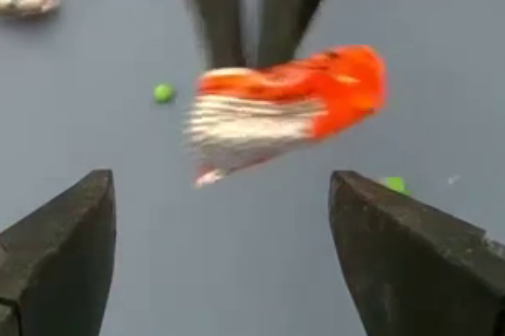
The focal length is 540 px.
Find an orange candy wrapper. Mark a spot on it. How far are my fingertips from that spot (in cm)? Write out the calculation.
Where the fingertips would meet: pixel (229, 203), depth ≈ 11.0 cm
Orange candy wrapper: pixel (269, 111), depth ≈ 13.2 cm
Forward = object depth - fingertip depth = 13.2 - 11.0 = 2.2 cm
Right of the fingertips ≈ 1.2 cm
Down from the fingertips ≈ -1.8 cm
Straight-line distance = √(forward² + right² + down²) = √(2.2² + 1.2² + (-1.8)²) = 3.1 cm
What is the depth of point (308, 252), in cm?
27.6
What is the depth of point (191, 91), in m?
0.368
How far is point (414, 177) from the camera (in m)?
0.290
